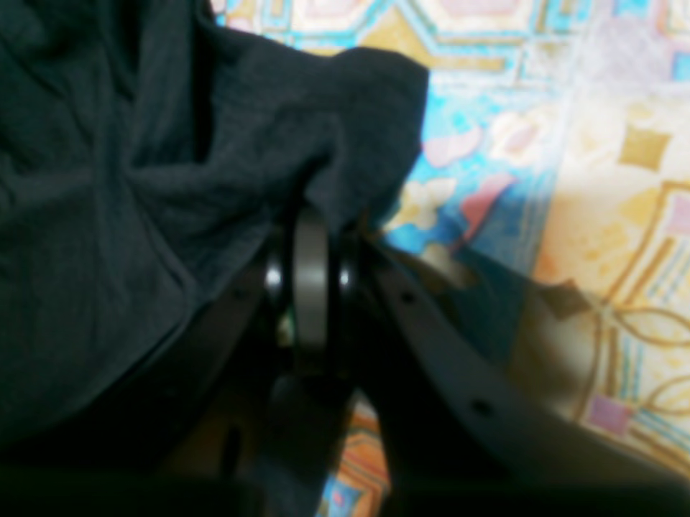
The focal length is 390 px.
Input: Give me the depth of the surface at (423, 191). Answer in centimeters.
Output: 10.0 centimeters
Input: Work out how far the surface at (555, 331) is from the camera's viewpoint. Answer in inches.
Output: 3.6 inches
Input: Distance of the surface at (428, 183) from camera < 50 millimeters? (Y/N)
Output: N
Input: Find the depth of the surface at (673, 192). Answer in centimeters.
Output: 7.9 centimeters
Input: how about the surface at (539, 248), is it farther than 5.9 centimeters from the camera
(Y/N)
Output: Y
